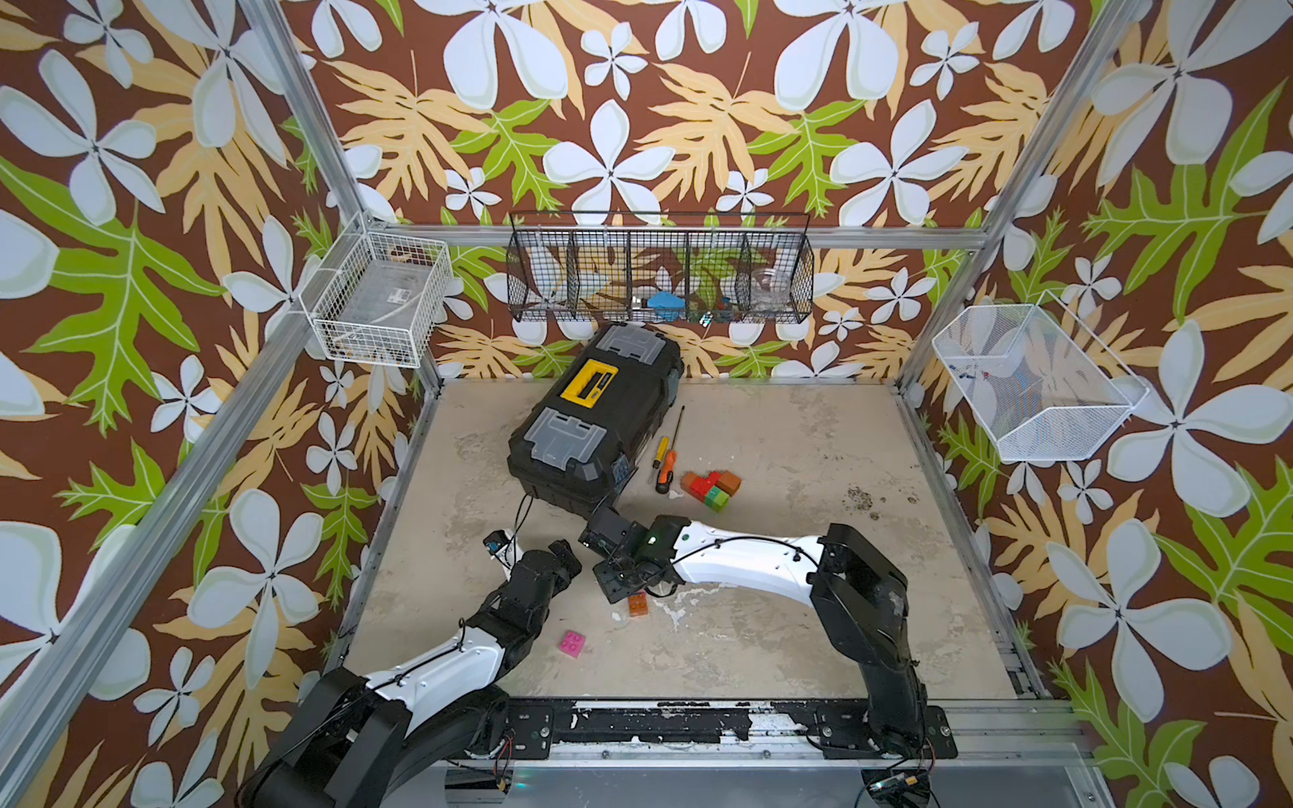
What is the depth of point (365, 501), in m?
0.98
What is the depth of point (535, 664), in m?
0.82
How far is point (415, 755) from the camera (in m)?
0.52
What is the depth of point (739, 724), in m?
0.77
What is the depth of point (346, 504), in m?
0.91
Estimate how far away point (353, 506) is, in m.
0.93
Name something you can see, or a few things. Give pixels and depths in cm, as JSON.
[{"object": "yellow handled screwdriver", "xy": [663, 446], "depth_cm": 109.2}, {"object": "orange handled screwdriver", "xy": [668, 464], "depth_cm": 105.6}, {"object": "magenta lego brick", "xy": [572, 643], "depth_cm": 82.5}, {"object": "black mounting rail base", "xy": [835, 732], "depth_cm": 75.3}]
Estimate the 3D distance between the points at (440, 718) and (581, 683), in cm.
28.6
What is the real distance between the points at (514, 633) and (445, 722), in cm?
12.3
